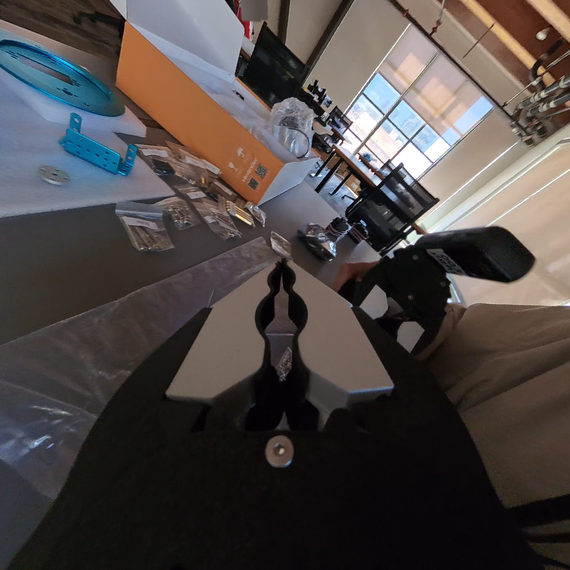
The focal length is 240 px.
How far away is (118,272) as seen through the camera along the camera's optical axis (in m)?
0.195

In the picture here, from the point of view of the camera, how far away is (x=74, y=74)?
29.2 centimetres

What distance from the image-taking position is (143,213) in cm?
24.0

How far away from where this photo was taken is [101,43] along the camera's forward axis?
83.24 inches

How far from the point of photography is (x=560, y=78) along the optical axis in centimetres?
316.1

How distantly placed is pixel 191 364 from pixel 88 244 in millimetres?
188

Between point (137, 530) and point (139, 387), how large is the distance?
33 mm

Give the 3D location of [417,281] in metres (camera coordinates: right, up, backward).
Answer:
(0.135, 0.003, -0.243)

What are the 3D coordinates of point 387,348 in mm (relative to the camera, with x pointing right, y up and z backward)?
(33, -21, -78)

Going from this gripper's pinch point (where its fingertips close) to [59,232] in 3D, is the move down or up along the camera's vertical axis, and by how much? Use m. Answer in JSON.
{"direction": "up", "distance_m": 0.026}

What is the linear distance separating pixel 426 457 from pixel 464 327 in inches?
16.46

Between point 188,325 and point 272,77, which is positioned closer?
point 188,325

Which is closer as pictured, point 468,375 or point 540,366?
point 540,366

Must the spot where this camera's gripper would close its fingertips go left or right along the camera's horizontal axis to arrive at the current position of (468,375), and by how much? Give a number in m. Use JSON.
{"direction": "right", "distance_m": 0.266}

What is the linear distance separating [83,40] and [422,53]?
18.252 ft

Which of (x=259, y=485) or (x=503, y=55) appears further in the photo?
(x=503, y=55)

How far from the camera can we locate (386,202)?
2.122m

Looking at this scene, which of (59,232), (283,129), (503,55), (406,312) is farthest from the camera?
(503,55)

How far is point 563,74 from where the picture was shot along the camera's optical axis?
342.1cm

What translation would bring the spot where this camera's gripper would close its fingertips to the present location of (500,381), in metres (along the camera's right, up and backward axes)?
(0.278, -0.138, -0.155)

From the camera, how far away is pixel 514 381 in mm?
298

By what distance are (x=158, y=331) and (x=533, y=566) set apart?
20.2 cm

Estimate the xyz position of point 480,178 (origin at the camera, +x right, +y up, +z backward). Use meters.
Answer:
(3.939, 2.142, -4.826)

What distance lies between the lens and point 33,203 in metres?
0.183

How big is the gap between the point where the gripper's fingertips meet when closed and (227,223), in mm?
202

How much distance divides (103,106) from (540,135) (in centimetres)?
657.2

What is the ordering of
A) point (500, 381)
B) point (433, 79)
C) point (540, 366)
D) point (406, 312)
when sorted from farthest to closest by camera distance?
point (433, 79) → point (500, 381) → point (540, 366) → point (406, 312)
